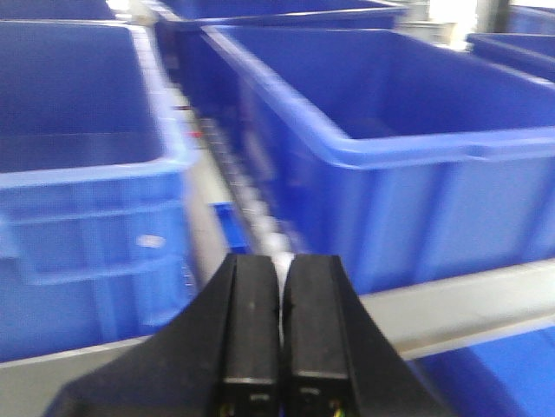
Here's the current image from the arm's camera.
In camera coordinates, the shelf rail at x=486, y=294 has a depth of 451 millimetres.
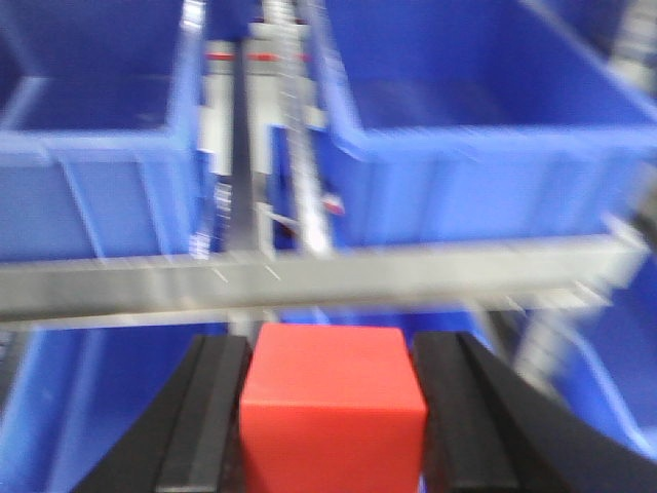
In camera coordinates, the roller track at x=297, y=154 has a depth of 675 millimetres.
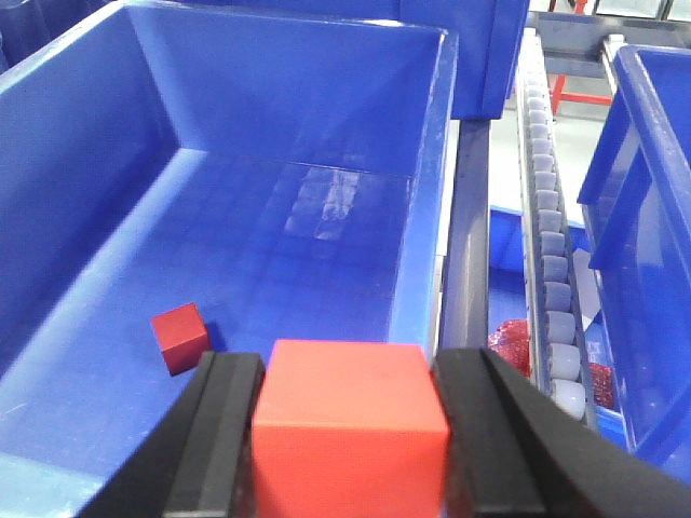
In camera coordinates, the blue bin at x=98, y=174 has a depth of 537 millimetres.
